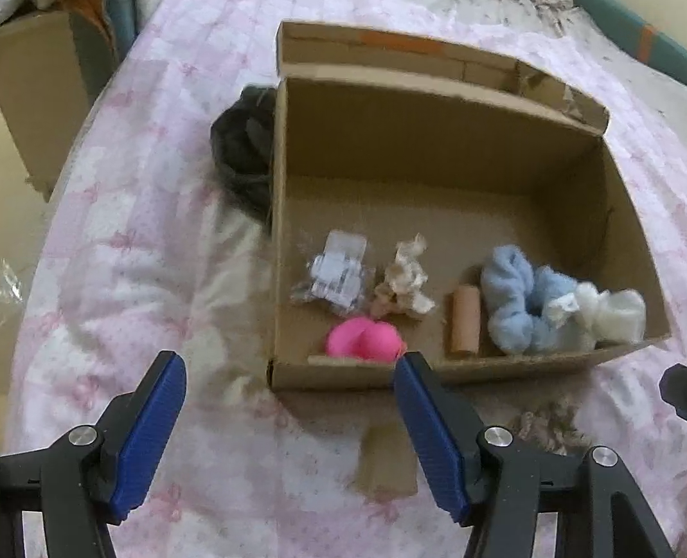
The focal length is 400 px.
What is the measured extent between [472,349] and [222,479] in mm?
194

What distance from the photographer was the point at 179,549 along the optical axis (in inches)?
6.80

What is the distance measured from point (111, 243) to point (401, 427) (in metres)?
0.256

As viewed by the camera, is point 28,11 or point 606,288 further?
point 28,11

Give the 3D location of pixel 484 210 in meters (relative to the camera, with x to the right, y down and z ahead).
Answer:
(0.134, -0.062, 0.352)

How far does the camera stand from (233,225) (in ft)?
1.059

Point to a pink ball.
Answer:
[367, 339]

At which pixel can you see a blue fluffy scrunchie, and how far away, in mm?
[510,307], 279 mm

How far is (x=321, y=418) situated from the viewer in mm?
238

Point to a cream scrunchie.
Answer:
(405, 283)

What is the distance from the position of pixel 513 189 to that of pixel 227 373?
11.95 inches

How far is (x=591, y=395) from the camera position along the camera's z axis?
10.48 inches

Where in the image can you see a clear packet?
(335, 272)

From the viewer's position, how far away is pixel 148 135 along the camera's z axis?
0.331 m

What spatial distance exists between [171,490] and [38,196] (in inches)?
46.16

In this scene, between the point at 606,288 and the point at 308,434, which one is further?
the point at 606,288

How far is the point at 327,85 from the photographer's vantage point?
0.789ft

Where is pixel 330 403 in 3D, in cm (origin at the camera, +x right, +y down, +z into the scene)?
(-0.7, 8.0, 24.5)

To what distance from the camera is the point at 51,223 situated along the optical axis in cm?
30.5

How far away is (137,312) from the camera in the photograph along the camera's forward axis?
255 mm

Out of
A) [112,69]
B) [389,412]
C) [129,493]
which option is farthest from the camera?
[112,69]

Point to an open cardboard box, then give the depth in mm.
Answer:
(629,227), 263 mm

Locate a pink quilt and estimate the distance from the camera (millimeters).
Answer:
(166, 175), 328 millimeters
